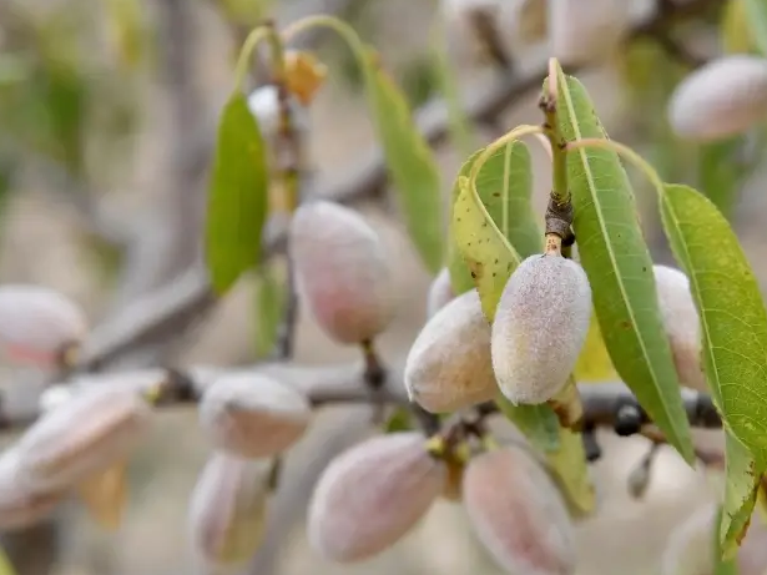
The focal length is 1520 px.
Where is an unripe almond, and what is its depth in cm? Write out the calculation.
Position in the image: (540, 327)
Edges: (520, 402), (559, 256)
Apparent size = sqrt((559 - 520)^2 + (402 - 256)^2) = 151 px
Actual size ≈ 3.2 cm
Distance from the camera = focal length * actual size / apparent size = 1520 * 3.2 / 151 = 32.2 cm
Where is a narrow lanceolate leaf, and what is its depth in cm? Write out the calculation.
Position in the image: (621, 267)
Edges: (561, 76), (689, 462)
Apparent size = sqrt((689 - 561)^2 + (462 - 76)^2) = 407 px
Actual size ≈ 9.2 cm
Distance from the camera = focal length * actual size / apparent size = 1520 * 9.2 / 407 = 34.4 cm
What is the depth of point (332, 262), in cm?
42.3
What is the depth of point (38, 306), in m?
0.514
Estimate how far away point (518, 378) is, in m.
0.325
